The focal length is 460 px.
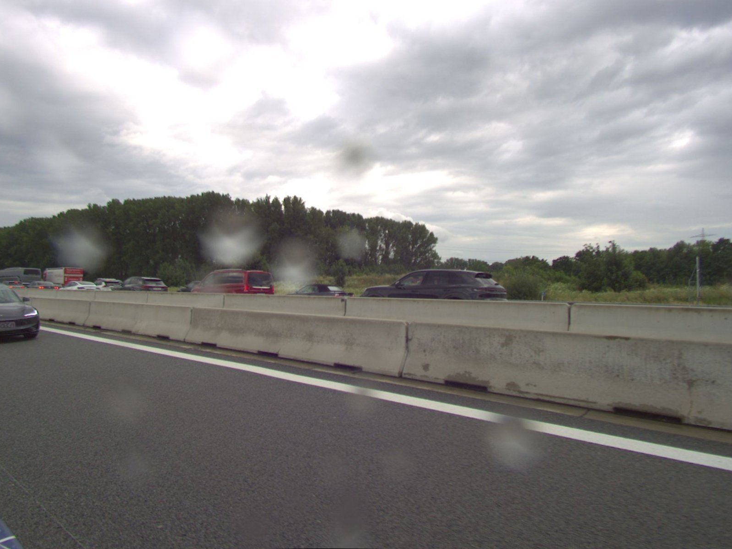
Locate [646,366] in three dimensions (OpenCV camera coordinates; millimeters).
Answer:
(2989, 955, 5144)

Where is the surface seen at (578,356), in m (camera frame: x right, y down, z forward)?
(2.46, 0.92, 5.52)

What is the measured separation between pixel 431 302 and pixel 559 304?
9.76 feet

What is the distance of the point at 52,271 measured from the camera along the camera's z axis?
65075 millimetres

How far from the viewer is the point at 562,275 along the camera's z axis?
2292 inches

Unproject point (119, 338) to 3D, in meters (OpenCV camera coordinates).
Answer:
(-6.43, 1.64, 11.46)

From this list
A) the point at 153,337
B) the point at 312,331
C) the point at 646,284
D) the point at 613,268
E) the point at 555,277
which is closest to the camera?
the point at 312,331

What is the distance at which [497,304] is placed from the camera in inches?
422

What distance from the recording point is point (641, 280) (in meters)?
52.8

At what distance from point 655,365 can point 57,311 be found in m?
17.9

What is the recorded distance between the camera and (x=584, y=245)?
52188mm

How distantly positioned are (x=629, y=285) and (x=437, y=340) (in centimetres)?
4865

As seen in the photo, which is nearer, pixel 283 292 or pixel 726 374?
pixel 726 374

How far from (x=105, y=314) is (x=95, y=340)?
2665 millimetres

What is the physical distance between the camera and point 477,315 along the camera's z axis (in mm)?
10956

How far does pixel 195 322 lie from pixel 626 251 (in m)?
50.9

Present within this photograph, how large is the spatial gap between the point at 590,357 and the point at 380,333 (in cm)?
293

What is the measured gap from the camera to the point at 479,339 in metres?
6.21

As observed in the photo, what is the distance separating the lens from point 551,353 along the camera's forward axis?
223 inches

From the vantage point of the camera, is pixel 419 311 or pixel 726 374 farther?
pixel 419 311

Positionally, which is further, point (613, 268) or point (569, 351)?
point (613, 268)

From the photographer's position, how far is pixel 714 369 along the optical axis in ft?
15.9

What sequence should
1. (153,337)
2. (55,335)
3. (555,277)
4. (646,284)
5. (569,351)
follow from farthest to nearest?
(555,277)
(646,284)
(55,335)
(153,337)
(569,351)
